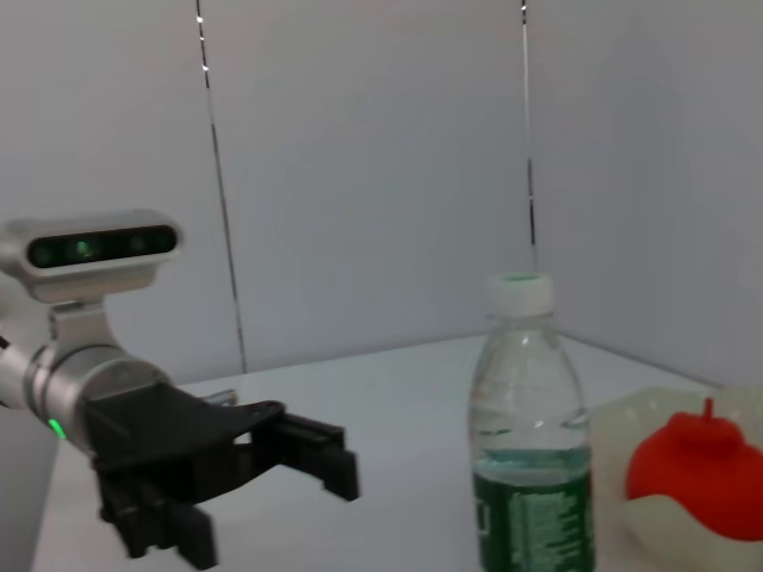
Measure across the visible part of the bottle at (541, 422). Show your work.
True size: about 5.9 cm
Opposite edges: (468, 426), (589, 421)
Size in the image = sqrt((589 - 468)^2 + (426 - 421)^2) = 121 px
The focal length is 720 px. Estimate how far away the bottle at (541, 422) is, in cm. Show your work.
Distance = focal length * true size / size in the image = 720 * 5.9 / 121 = 35.1 cm
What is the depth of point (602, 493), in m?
0.444
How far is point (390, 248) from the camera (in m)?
0.927
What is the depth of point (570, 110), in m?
0.864
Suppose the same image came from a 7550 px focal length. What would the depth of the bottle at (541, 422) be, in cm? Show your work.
Distance = focal length * true size / size in the image = 7550 * 5.9 / 121 = 368.1 cm
